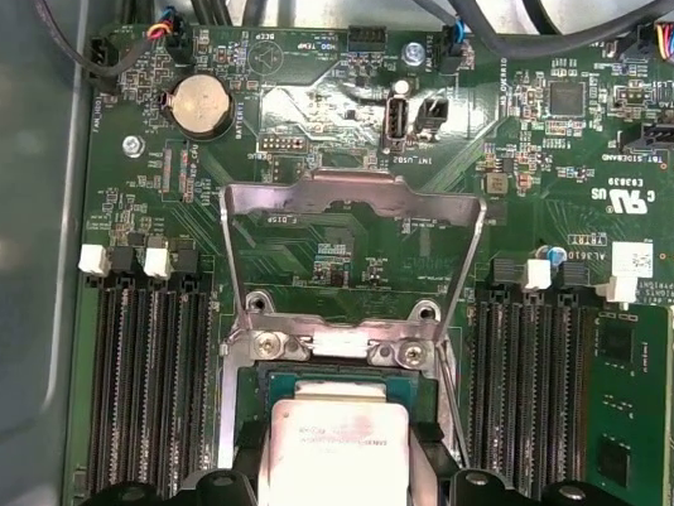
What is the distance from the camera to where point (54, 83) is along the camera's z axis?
5.94 inches

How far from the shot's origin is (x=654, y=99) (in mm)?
170

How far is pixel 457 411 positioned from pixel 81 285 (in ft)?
0.429

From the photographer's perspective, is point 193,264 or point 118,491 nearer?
point 118,491

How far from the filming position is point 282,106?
0.557 ft

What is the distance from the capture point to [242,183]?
0.163 m

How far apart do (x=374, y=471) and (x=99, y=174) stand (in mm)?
134

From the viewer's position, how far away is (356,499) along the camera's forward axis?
0.156m

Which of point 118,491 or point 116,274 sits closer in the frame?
point 118,491

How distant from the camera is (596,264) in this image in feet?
0.549

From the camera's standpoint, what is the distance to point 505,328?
6.42 inches

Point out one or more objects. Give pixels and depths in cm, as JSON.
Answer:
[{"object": "cpu cover", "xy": [352, 197], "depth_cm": 16.6}]

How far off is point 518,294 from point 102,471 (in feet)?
0.481

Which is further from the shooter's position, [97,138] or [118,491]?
[97,138]

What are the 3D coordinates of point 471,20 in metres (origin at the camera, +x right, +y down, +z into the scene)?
(0.039, -0.067, 0.145)

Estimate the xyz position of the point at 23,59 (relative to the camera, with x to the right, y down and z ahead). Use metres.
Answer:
(-0.088, -0.054, 0.135)

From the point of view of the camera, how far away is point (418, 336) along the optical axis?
0.162m

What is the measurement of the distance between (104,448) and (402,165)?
0.137m
